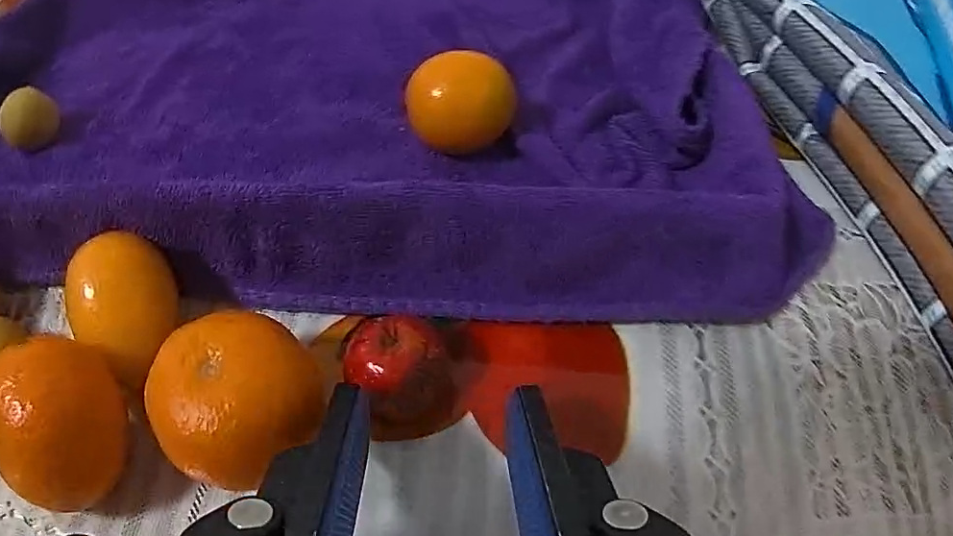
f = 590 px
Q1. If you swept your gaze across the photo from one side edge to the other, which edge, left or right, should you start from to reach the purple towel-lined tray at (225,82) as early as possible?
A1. Left

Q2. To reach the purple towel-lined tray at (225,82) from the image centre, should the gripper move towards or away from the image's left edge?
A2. Towards

